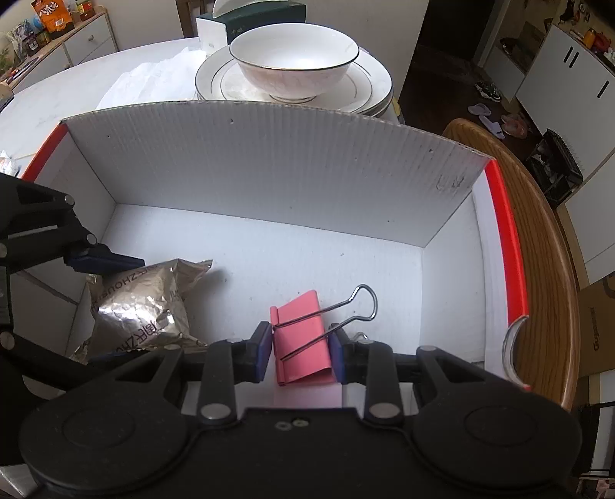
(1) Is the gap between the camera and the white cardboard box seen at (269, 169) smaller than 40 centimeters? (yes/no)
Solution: Yes
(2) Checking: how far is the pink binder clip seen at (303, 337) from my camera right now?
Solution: About 14.1 centimeters
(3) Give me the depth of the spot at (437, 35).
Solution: About 177.1 centimeters
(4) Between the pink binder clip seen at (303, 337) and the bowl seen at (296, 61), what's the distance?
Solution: About 25.3 centimeters
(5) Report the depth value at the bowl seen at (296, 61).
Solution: About 23.1 centimeters
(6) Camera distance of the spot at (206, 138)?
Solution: About 14.8 centimeters
